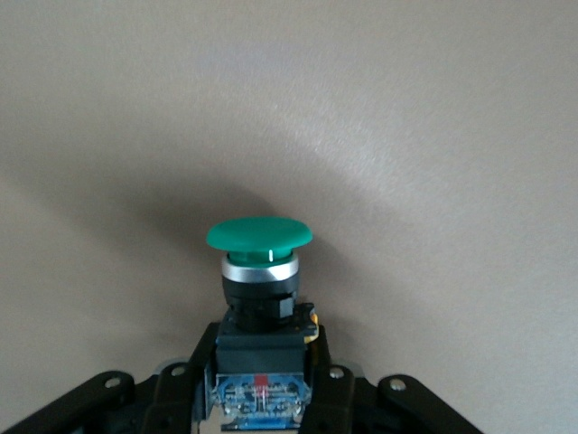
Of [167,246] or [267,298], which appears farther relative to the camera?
[167,246]

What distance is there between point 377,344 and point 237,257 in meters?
0.08

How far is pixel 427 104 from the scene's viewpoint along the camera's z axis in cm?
14.6

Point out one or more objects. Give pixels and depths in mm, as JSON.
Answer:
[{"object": "green cap", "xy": [260, 237], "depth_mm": 122}]

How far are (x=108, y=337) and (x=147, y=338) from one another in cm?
1.8

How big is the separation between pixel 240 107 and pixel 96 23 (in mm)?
68

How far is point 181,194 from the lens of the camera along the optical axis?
15.1cm

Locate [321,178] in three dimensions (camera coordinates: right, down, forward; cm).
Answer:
(1.3, -1.7, 15.0)

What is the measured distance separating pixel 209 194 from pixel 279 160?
3.3 centimetres

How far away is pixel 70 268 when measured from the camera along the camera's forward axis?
0.508 feet

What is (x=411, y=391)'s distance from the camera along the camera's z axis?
10.5 centimetres

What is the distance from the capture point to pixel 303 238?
127 millimetres

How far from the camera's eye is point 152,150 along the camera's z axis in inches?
5.85

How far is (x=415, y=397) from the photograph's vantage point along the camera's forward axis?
0.337ft

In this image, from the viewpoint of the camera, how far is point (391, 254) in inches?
6.05

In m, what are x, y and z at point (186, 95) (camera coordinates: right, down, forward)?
(-0.044, -0.051, 0.146)

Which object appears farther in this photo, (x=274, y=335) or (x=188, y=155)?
(x=188, y=155)
